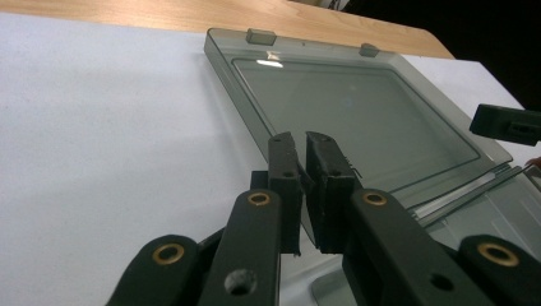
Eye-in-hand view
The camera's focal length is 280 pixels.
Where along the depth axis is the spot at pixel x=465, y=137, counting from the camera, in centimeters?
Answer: It's about 26.6 centimeters away.
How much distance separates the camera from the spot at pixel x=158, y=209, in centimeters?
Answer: 11.0 centimeters, roughly.
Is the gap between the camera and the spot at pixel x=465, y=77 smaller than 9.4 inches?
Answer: Nope
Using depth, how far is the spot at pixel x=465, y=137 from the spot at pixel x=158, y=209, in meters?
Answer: Best guess: 0.283 meters.
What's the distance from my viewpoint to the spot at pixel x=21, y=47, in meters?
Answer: The depth is 0.121 meters.
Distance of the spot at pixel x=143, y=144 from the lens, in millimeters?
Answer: Depth: 122 millimeters.
